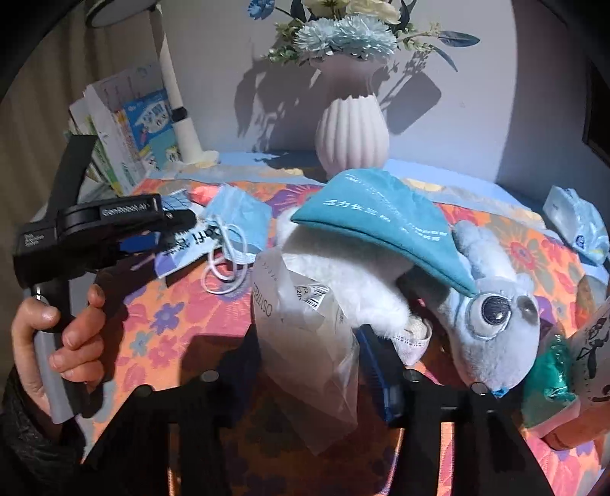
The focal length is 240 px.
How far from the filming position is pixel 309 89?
31.3cm

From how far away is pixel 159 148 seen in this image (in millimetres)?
402

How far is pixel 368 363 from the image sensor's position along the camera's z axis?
0.093 metres

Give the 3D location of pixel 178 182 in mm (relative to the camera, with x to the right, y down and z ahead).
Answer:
(-224, -151, 344)

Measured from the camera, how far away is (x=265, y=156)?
41.2 centimetres

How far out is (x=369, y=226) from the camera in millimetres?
104

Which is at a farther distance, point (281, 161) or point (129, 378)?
point (281, 161)

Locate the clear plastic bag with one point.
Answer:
(305, 336)

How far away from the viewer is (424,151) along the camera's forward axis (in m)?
0.323

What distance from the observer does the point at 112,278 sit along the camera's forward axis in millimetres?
215

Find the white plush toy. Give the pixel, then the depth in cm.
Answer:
(371, 295), 11.9 cm

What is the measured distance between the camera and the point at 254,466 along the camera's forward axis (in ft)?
0.319

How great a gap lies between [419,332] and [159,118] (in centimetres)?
59.8

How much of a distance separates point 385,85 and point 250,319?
0.372 meters

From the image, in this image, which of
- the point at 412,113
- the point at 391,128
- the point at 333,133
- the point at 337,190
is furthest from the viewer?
the point at 391,128

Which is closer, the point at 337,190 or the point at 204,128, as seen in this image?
the point at 337,190

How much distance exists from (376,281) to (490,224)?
198mm

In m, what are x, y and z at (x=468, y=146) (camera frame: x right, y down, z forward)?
(0.259, -0.201, 0.278)

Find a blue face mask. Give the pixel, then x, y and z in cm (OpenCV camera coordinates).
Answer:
(240, 218), at (-6.2, -4.8, 20.5)

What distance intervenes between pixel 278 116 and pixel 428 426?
0.470 meters

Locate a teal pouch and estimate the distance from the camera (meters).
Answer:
(381,218), 0.110 meters
